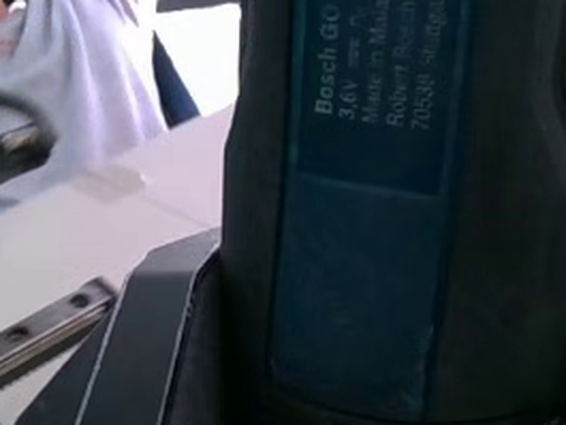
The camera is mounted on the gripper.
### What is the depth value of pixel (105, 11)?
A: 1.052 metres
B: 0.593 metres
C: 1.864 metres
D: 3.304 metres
A

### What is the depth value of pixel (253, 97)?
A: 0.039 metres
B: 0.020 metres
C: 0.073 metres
C

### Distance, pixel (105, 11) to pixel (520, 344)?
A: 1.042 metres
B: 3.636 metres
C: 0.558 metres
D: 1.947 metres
A

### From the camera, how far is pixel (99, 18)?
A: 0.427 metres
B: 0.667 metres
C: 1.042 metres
C

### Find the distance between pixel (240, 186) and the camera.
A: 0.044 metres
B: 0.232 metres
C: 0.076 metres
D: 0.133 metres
C

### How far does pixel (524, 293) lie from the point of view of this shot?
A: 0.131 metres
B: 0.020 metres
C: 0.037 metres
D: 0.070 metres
D

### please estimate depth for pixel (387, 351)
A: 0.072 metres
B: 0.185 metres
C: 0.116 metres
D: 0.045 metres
A

